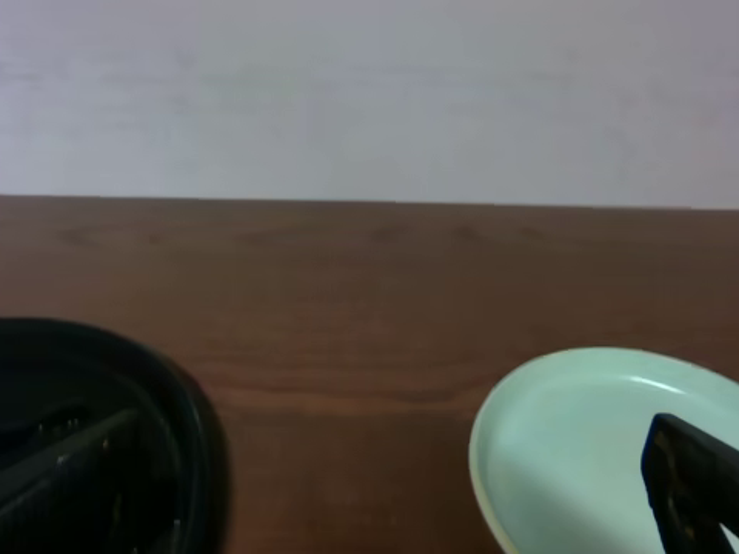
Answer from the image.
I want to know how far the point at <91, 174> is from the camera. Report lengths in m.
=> 0.600 m
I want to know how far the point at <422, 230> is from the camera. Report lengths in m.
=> 0.540 m
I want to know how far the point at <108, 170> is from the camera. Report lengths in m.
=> 0.595 m
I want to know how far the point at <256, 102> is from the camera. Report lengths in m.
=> 0.548 m
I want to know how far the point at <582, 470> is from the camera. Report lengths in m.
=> 0.275 m
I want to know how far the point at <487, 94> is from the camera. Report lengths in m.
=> 0.533 m
